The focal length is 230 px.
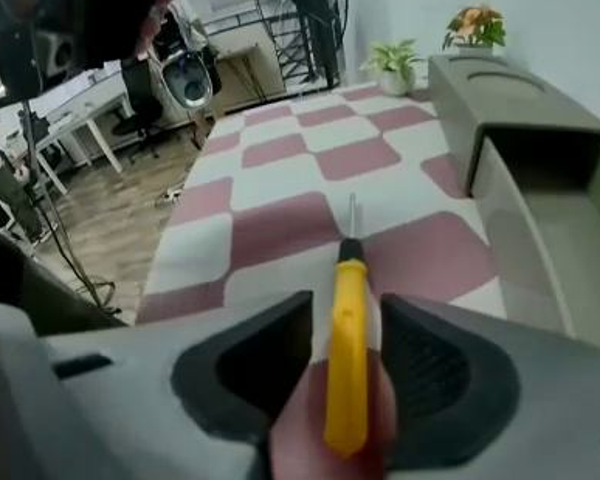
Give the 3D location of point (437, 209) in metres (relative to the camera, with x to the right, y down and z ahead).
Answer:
(0.106, -0.020, 0.160)

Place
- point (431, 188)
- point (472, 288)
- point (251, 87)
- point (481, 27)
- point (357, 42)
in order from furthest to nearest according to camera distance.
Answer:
point (251, 87)
point (357, 42)
point (481, 27)
point (431, 188)
point (472, 288)

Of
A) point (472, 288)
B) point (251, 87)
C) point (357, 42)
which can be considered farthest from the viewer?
point (251, 87)

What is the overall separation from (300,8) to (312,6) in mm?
61

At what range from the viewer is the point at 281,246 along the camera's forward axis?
7.19 inches

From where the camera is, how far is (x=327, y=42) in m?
0.899

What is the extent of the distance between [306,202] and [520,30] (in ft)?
1.656

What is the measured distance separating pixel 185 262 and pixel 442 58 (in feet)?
1.267

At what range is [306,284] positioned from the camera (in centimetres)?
15.8

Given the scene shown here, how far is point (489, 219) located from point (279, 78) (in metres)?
2.680

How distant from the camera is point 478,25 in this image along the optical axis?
0.656ft

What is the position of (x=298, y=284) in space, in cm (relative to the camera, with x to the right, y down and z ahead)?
(-0.1, 2.9, 16.0)

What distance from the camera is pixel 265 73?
6.893 feet

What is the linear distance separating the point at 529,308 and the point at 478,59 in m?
0.326

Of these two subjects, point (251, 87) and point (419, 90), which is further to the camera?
point (251, 87)

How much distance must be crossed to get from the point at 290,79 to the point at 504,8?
2.706m

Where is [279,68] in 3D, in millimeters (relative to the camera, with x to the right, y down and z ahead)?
(-295, -1763, 2074)

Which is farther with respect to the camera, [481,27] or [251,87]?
[251,87]

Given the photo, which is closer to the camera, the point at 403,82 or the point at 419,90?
the point at 403,82

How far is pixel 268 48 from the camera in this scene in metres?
1.886

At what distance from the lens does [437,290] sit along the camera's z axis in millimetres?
127

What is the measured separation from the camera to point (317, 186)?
216 millimetres

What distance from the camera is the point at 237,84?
216.3 centimetres
